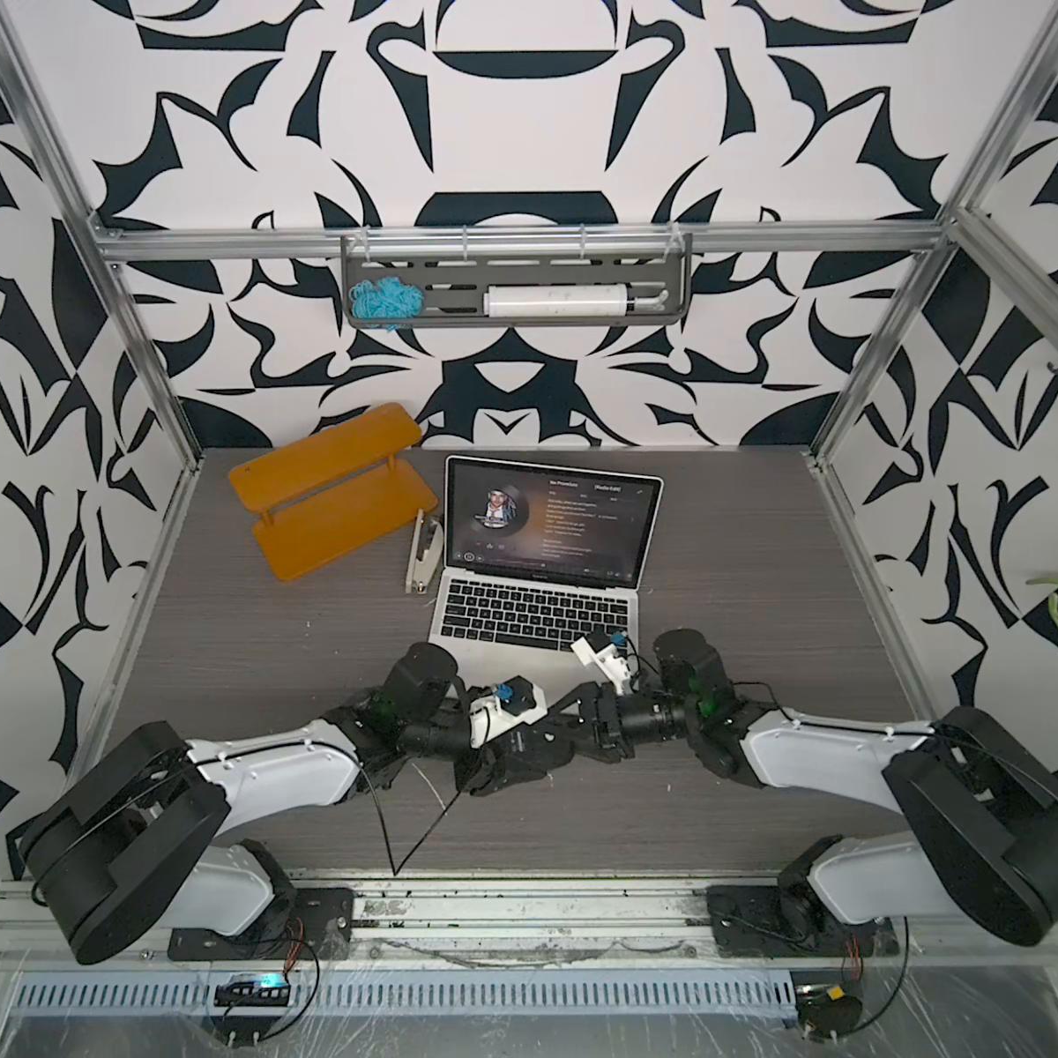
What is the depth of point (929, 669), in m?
1.00
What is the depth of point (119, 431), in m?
1.04
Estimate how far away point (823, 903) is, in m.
0.64
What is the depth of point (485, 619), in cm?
99.4
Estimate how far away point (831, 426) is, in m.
1.20
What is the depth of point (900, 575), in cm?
105.9
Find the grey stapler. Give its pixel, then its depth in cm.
(428, 540), 107.0 cm
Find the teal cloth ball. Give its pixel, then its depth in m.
(391, 301), 0.921 m
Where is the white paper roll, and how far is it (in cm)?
(594, 304), 91.5 cm
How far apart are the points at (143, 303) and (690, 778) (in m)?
1.04
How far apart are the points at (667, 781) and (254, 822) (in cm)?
54.1
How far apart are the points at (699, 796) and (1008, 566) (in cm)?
49.8
